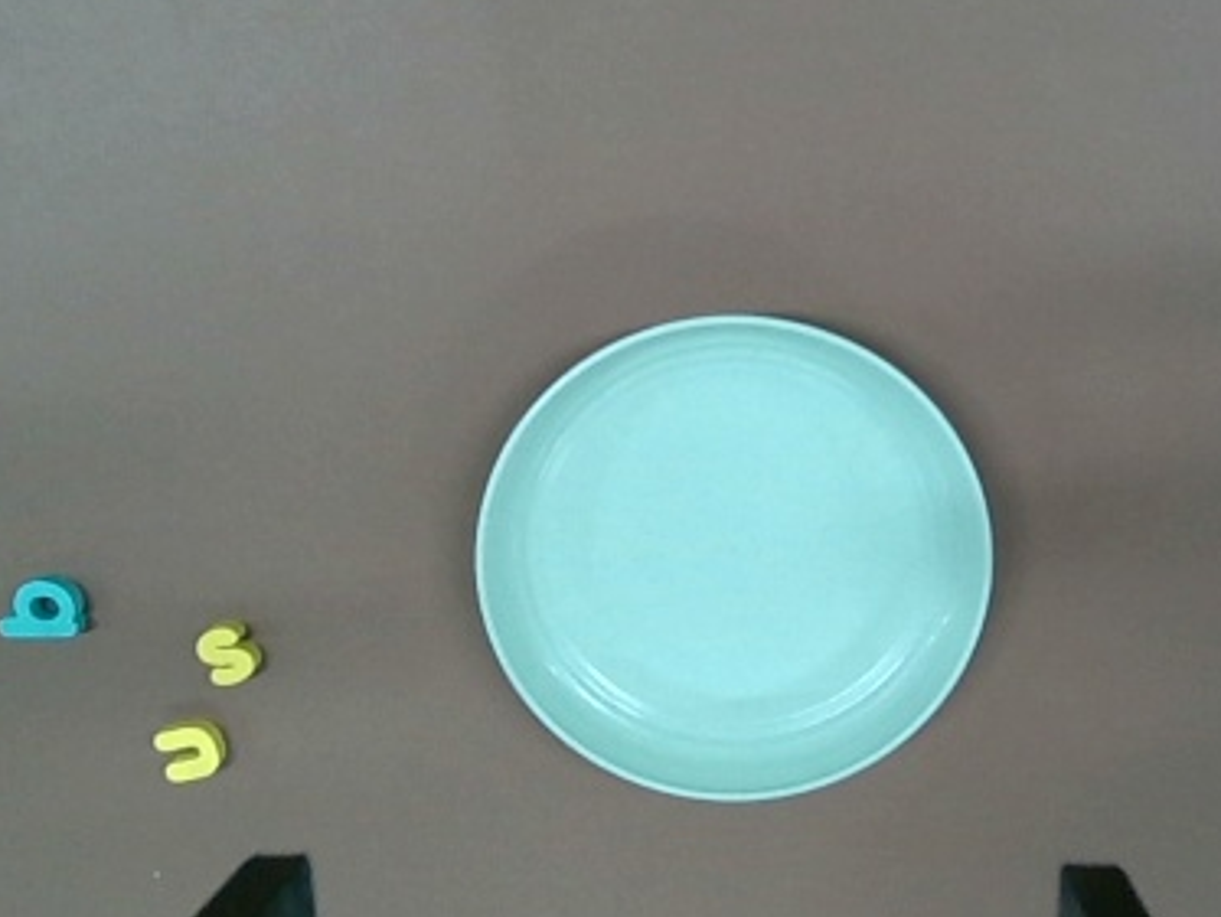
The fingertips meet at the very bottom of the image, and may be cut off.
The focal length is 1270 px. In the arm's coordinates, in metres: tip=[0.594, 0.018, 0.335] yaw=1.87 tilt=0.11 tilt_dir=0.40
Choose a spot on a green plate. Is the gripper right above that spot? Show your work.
Green plate: pixel (732, 553)
Where the gripper would land: (733, 391)
Error right in the image: about -0.002 m
Error up in the image: about -0.066 m
Image right, in the arm's axes = (cos(yaw), sin(yaw)) = (cos(1.87), sin(1.87)) = (-0.295, 0.956)
Image up, in the arm's axes = (-sin(yaw), cos(yaw)) = (-0.956, -0.295)
Move = error right * image right + error up * image up = -0.002 * (-0.295, 0.956) + (-0.066) * (-0.956, -0.295) = (0.064, 0.018) m
Target = tip + move = (0.594, 0.018) + (0.064, 0.018) = (0.658, 0.036) m
Distance to move = sqrt(0.064^2 + 0.018^2) = 0.066 m
Lined up (within 0.02 m)? 0.066 >= 0.02, so no
